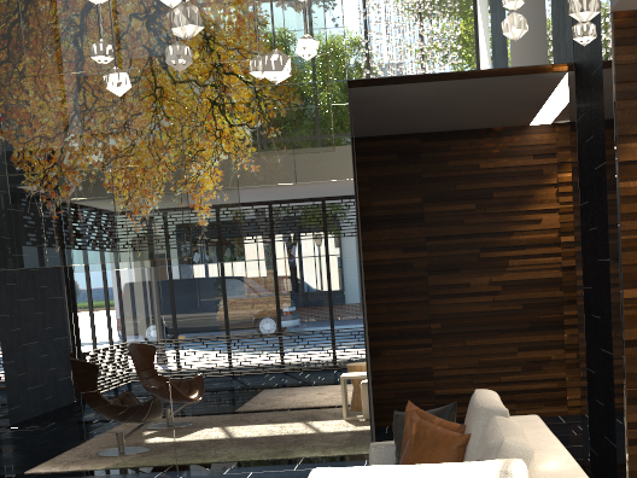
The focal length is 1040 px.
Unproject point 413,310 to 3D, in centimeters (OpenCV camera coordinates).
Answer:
(92, 70, 1014)

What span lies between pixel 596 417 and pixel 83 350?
3.60m

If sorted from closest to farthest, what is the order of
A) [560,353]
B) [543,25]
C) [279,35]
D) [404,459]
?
[404,459], [279,35], [543,25], [560,353]

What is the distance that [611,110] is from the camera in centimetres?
589

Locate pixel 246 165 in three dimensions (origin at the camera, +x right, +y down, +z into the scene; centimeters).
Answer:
(-49, -48, 738)

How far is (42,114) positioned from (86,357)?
1.80 m

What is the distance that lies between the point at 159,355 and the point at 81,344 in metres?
0.56

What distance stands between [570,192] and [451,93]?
2.46 metres

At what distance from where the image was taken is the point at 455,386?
1008 centimetres

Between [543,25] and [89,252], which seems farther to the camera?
[543,25]

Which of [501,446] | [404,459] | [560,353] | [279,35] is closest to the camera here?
[501,446]

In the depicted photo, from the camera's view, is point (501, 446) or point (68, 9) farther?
point (68, 9)

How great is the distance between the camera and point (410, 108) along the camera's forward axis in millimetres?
8672

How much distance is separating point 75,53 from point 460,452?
138 inches

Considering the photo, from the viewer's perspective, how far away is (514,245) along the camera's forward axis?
10.1m

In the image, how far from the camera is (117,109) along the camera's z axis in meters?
6.53

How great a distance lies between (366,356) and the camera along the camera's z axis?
7278 millimetres

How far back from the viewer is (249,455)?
731 centimetres

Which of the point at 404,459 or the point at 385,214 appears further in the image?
the point at 385,214

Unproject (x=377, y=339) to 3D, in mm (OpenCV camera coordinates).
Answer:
(573, 986, 10170)

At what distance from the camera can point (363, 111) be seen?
343 inches

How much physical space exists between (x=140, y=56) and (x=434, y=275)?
4.45 metres

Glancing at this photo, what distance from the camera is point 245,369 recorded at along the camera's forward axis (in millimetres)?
7334
